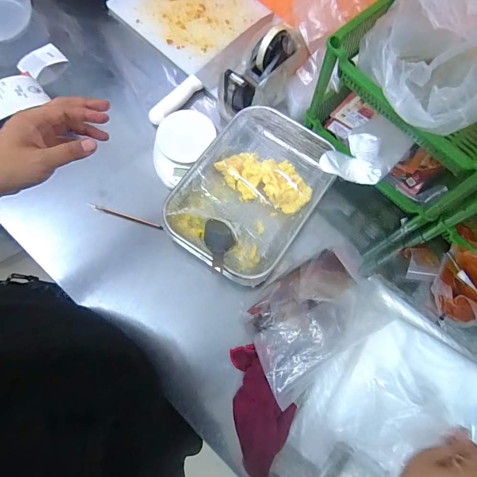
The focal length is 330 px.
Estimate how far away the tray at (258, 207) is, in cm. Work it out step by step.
Edge pixels: (297, 122), (202, 262)
True size across the line of sight ≈ 29.6 cm
Size in pixels = √((297 − 202)² + (262 − 122)²) = 169 px
Depth = focal length × true size ÷ size in pixels = 330 × 29.6 ÷ 169 = 57.8 cm
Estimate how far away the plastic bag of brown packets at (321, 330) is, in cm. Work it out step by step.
Edge pixels: (264, 374), (373, 282)
True size across the line of sight ≈ 21.9 cm
Size in pixels = √((373 − 264)² + (374 − 282)²) = 143 px
Depth = focal length × true size ÷ size in pixels = 330 × 21.9 ÷ 143 = 50.5 cm
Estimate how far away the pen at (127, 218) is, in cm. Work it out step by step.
Edge pixels: (91, 205), (163, 228)
True size across the line of sight ≈ 13.5 cm
Size in pixels = √((163 − 91)² + (228 − 205)²) = 76 px
Depth = focal length × true size ÷ size in pixels = 330 × 13.5 ÷ 76 = 58.6 cm
